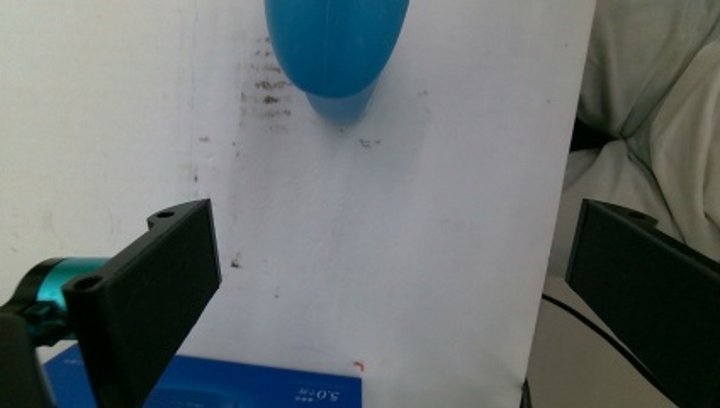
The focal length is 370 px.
1. Check whether the spot at [377, 344] lies at a greater depth than the spot at [585, 89].
no
2. Work out how far the spot at [107, 34] is from the camera's viewpoint.
0.275 meters
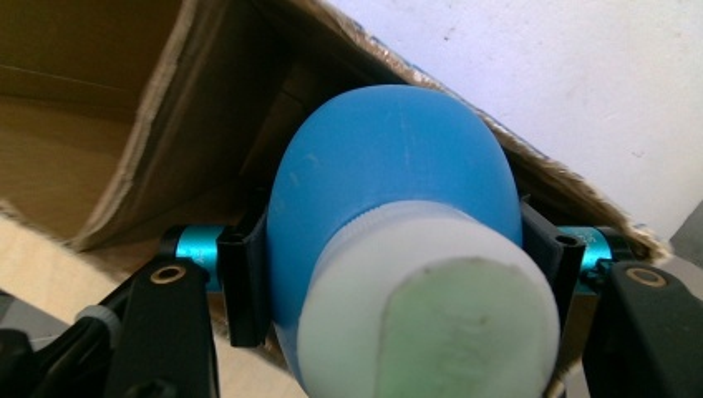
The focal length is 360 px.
3. Check whether the spot at [42, 95] lies at a greater depth than the spot at [145, 310].
yes
4. Work out how far the spot at [151, 20] is from the camera's viewpoint.
0.237 meters
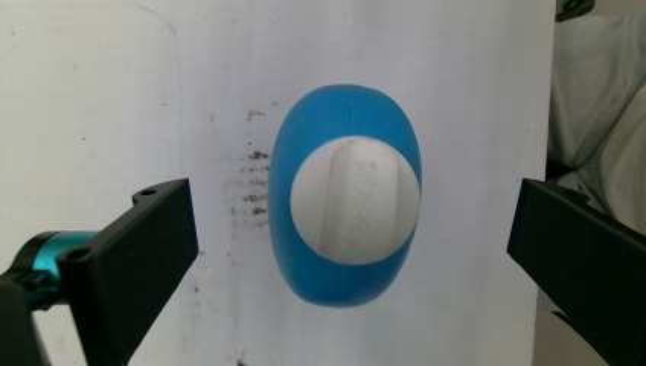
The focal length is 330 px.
5. Check whether the spot at [174, 255] lies at a greater depth than the spot at [616, 179].
no
6. Work out how far the spot at [174, 240] is from the camera's viewpoint.
0.087 meters
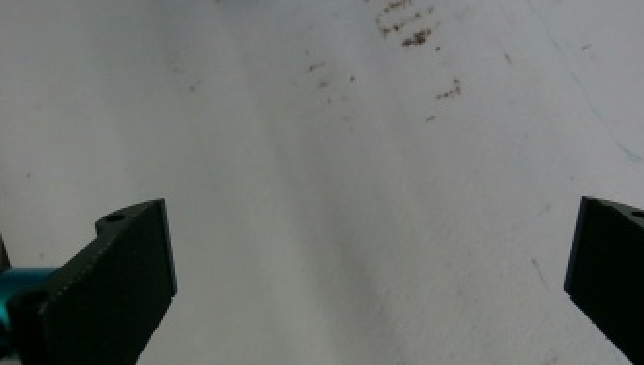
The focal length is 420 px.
7. Work out how far the spot at [249, 175] is from the camera's viewpoint.
0.213 meters
